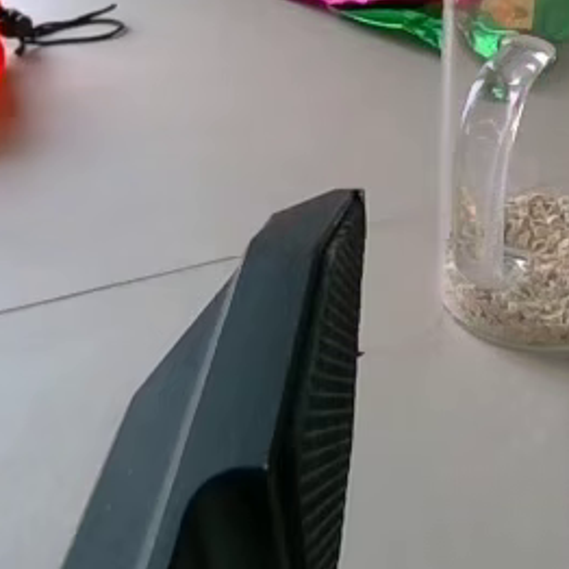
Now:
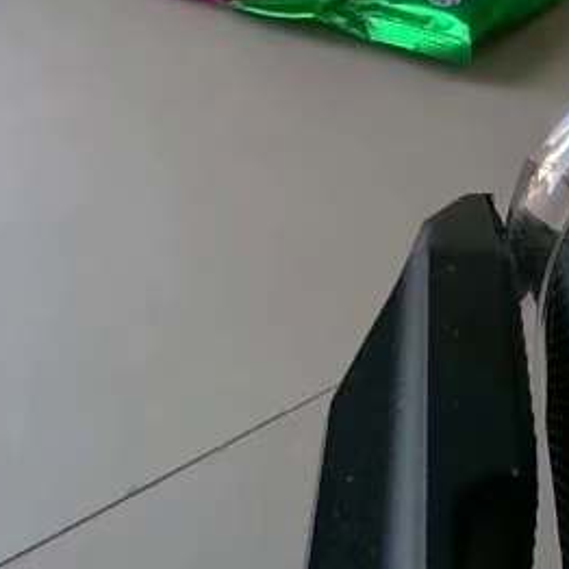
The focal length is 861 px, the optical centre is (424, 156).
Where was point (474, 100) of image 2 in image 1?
hidden
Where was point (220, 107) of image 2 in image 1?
[329, 74]
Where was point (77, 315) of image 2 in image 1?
[236, 167]
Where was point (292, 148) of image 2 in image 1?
[376, 103]
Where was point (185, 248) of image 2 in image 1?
[304, 144]
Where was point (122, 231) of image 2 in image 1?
[264, 131]
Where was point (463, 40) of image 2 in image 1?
hidden
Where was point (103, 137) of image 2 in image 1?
[249, 80]
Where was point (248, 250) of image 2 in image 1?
[344, 151]
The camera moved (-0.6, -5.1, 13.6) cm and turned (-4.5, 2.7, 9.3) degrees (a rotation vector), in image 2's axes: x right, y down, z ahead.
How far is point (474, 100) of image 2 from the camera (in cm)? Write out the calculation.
In image 1: hidden, so can't triangulate
Depth by eye ≈ 29.9 cm
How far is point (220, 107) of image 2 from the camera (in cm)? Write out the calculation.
In image 1: (329, 74)
Lens distortion: small
Without the rotation = (329, 74) rotated by (4.5, -2.7, -9.3) degrees = (269, 25)
Shift in y = 25 - 107 = -82 px
Pixels from centre = 25 - 156 = -131 px
Depth = (focal length * move down - pixels from centre * move ahead) / shift = (861 * (-5.1) - (-131) * 13.6) / (-82) = (-4391.1 - (-1781.6)) / (-82) = -2609.5 / (-82) = 31.8 cm
